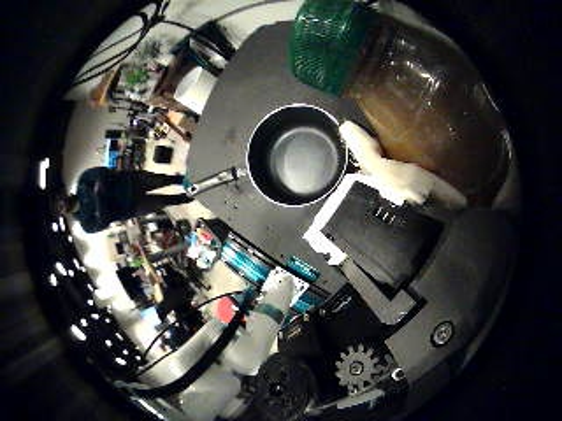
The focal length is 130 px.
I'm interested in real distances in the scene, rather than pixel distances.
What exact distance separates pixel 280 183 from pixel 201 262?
1.504m

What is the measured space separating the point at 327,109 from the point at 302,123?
0.078m

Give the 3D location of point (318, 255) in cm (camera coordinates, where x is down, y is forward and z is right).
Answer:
(12.2, 33.0, 9.9)

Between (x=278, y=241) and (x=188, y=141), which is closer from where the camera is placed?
(x=278, y=241)

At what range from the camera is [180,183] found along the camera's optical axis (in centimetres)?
124.4

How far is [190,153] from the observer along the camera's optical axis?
47.3cm

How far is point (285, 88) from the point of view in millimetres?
305

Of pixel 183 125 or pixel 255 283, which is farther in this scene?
pixel 183 125

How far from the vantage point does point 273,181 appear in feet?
1.059

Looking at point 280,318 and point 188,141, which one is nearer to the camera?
point 280,318

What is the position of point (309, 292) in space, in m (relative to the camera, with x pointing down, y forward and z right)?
(0.332, 0.472, 0.117)

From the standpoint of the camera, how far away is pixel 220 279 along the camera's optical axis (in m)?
1.775

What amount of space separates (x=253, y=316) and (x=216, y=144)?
0.557 meters

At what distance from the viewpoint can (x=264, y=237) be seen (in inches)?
15.04

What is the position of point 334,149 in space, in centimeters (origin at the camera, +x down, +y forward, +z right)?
(-12.8, 27.2, 12.0)

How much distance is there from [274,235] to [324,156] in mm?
239

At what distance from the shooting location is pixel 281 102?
0.315 meters

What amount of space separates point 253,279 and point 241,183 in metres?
0.417

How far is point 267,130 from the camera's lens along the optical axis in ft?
0.920

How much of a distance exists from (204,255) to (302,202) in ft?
4.820

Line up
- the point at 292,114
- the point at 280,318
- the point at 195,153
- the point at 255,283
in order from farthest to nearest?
the point at 255,283 > the point at 195,153 > the point at 280,318 > the point at 292,114

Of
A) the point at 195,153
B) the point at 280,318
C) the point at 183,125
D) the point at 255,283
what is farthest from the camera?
the point at 183,125

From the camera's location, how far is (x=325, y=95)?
27.0 cm
